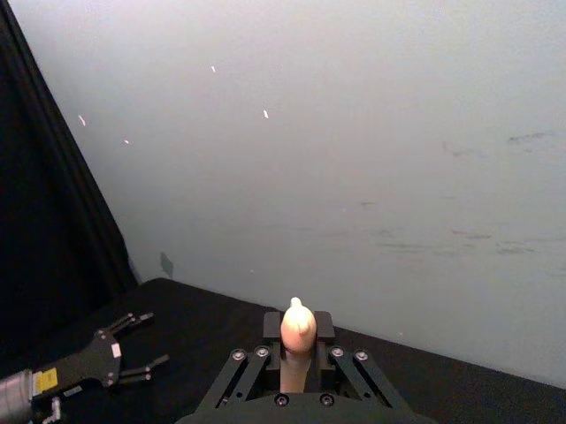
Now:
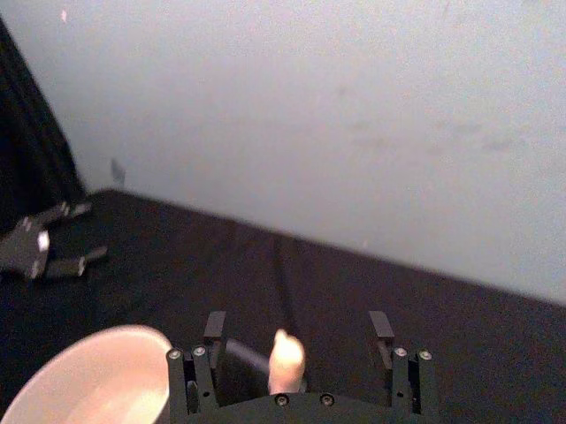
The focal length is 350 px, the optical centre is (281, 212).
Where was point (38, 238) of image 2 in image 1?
[112, 346]
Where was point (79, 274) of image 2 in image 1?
[146, 380]
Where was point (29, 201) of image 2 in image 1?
[88, 292]
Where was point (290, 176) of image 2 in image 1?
[324, 272]
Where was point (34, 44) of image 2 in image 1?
[100, 161]
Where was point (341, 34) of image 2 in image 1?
[359, 162]
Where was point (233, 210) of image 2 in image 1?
[273, 301]
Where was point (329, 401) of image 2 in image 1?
on the gripper
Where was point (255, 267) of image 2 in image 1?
hidden
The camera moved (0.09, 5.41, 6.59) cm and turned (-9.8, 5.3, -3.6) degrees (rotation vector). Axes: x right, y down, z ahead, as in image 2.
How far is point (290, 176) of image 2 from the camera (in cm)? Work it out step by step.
Same point in image 1: (324, 272)
Lens distortion: small
Corrected for the turn = (324, 272) rotated by (9.8, -5.3, 3.6) degrees = (289, 213)
Shift in y = 213 - 176 = 37 px
Pixels from centre = 213 - 212 = 1 px
Depth = (focal length * move down - pixels from centre * move ahead) / shift = (350 * 5.41 - 1 * 6.59) / 37 = (1893.5 - 6.59) / 37 = 1886.91 / 37 = 51.0 cm
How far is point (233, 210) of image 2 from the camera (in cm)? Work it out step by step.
Same point in image 1: (273, 301)
Lens distortion: small
Corrected for the turn = (273, 301) rotated by (9.8, -5.3, 3.6) degrees = (237, 238)
Shift in y = 238 - 210 = 28 px
Pixels from centre = 238 - 212 = 26 px
Depth = (focal length * move down - pixels from centre * move ahead) / shift = (350 * 5.41 - 26 * 6.59) / 28 = (1893.5 - 171.34) / 28 = 1722.16 / 28 = 61.5 cm
